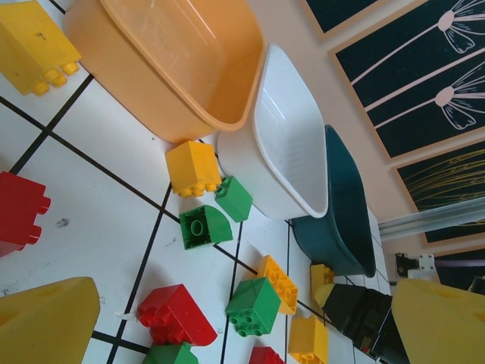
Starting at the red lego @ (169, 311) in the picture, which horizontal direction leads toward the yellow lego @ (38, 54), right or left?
Left
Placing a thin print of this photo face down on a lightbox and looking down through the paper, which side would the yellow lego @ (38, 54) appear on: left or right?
Right
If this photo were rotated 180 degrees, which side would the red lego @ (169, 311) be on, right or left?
Right
